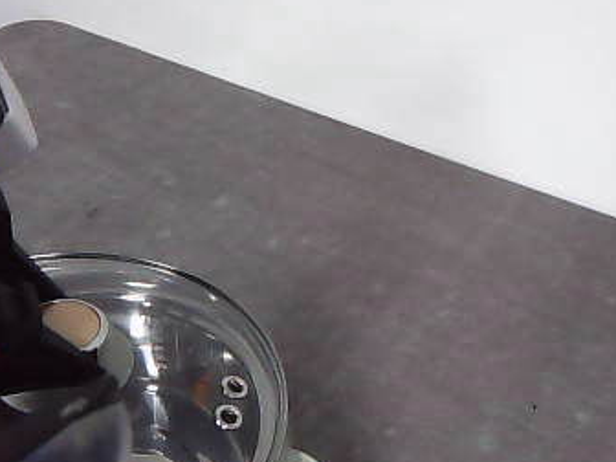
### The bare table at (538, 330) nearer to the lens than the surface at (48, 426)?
No.

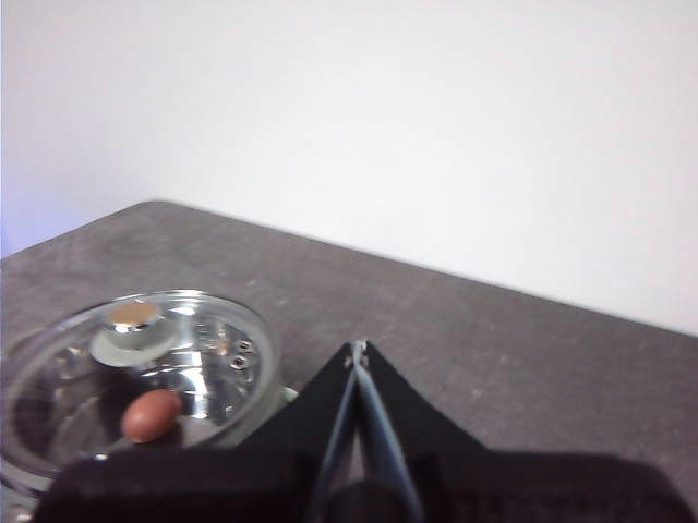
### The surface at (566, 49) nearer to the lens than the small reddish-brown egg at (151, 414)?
No.

